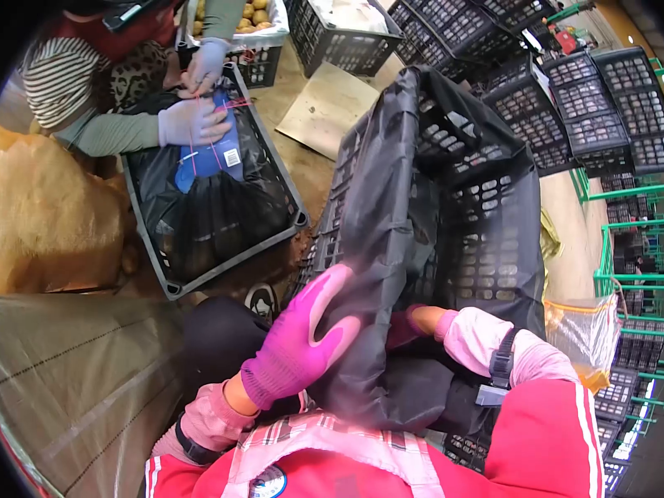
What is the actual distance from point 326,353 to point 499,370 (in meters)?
0.232

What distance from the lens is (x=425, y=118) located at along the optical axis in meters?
0.418

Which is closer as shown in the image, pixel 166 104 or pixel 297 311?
pixel 297 311

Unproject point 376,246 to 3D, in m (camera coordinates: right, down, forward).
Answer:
(0.048, -0.003, 0.271)

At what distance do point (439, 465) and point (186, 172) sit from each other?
0.640m

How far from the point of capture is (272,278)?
77.0 centimetres

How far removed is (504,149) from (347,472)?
1.958 ft

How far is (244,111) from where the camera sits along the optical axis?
0.504 m

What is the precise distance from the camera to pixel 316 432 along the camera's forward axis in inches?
7.84

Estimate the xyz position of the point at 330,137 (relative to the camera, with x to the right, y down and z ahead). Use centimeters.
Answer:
(-1.0, -39.3, 83.8)

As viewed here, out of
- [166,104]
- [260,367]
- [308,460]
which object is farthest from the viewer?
[166,104]

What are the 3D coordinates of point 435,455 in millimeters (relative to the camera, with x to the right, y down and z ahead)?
(110, 222, 190)

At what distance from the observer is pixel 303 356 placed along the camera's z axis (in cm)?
23.3

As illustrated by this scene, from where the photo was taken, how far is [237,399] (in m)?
0.236

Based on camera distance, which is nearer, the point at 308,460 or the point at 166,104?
the point at 308,460

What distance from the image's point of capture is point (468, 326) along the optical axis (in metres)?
0.313

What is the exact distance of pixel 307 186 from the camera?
812 millimetres

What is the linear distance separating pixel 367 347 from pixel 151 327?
1.297 feet

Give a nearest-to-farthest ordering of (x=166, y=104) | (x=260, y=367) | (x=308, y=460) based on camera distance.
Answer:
(x=308, y=460)
(x=260, y=367)
(x=166, y=104)

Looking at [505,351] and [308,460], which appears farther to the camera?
[505,351]

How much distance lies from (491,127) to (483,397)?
44.7 centimetres

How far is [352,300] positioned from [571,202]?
8.457 feet

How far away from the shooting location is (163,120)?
365 mm
